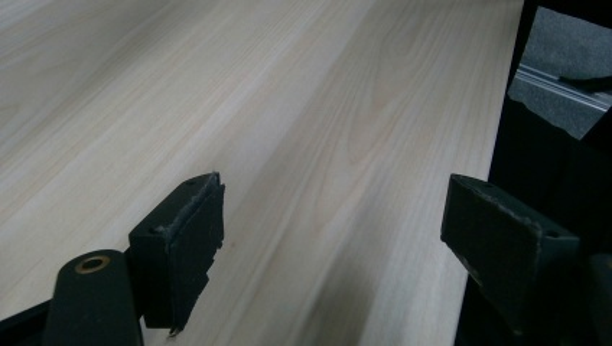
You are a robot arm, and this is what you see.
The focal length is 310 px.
Input: Can you tell how far the spot at pixel [10, 188] is from the camera?
Output: 5.6 inches
Input: How much deeper does the spot at pixel [358, 46] sit in the image than the spot at pixel [267, 228]?
Output: 2.6 inches
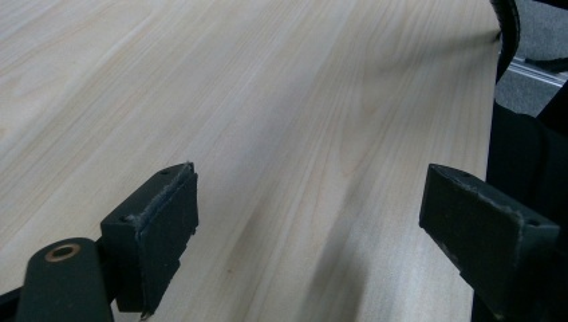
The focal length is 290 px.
Input: Can you tell how far the spot at pixel [208, 287] is from the camera?
Output: 4.7 inches
Input: How much deeper does the spot at pixel [50, 70] sit in the image than the spot at pixel [119, 175]?
Output: 1.1 inches
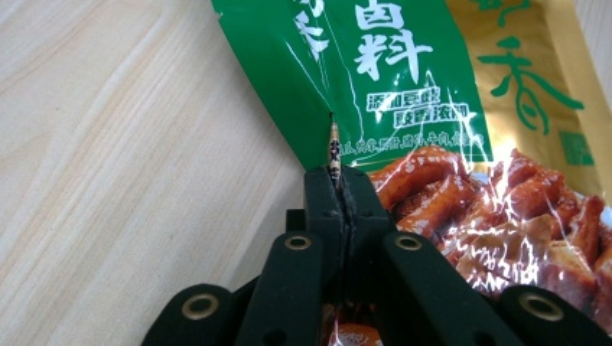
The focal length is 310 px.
Input: Can you tell how far the spot at pixel [217, 25] is from the camera?
Output: 5.5 inches
Input: How much deeper does the spot at pixel [121, 18] sit in the image than the spot at pixel [474, 238]?
Output: 1.6 inches
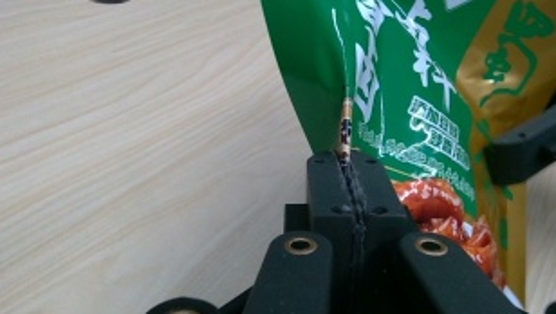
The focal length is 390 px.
Input: Can you tell how far the spot at pixel [127, 174] is from the camera?
Output: 10.0 inches
Input: How much deeper does the spot at pixel [37, 302] sit in the image than the spot at pixel [417, 255]?
Output: 5.1 inches
